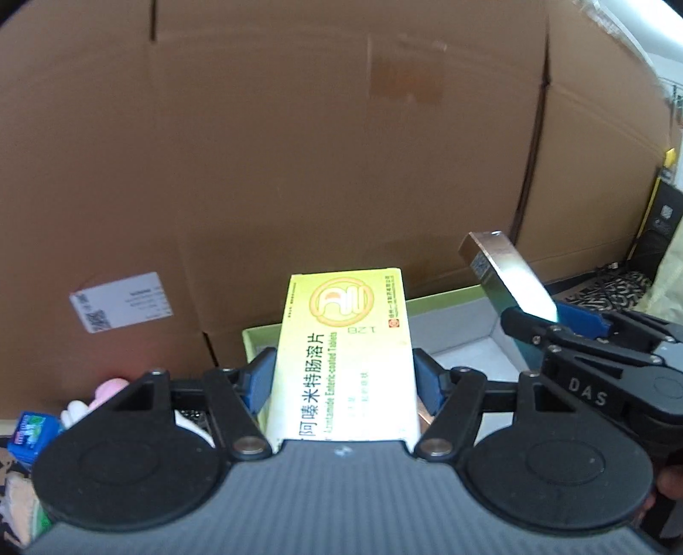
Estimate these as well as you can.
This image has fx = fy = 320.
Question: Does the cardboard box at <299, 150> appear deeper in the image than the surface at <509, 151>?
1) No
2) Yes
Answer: 1

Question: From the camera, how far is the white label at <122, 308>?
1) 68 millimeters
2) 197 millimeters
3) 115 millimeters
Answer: 2

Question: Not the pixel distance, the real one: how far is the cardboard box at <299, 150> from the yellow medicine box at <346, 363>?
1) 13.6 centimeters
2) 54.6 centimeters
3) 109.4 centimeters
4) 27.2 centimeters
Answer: 1

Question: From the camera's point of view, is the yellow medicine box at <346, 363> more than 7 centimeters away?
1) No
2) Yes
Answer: 2

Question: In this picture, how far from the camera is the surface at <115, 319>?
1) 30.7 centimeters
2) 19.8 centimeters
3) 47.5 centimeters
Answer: 2

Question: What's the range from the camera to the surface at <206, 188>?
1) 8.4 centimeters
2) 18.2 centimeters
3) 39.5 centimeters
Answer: 2

